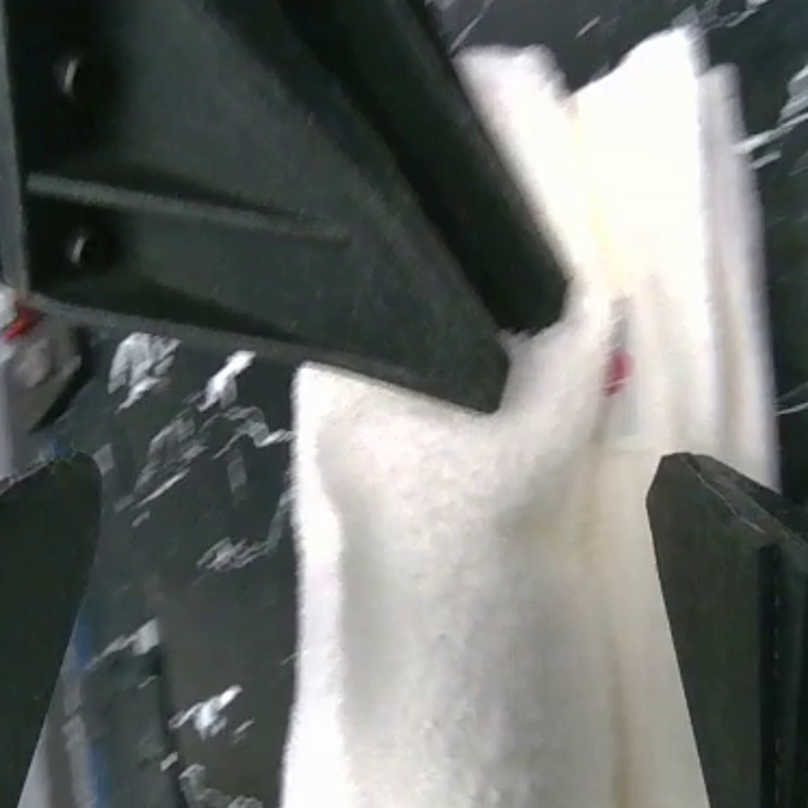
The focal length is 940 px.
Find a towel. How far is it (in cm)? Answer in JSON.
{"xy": [490, 754], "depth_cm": 14.3}
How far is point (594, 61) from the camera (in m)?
0.197
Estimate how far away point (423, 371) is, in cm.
15.1
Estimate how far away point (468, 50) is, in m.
0.228
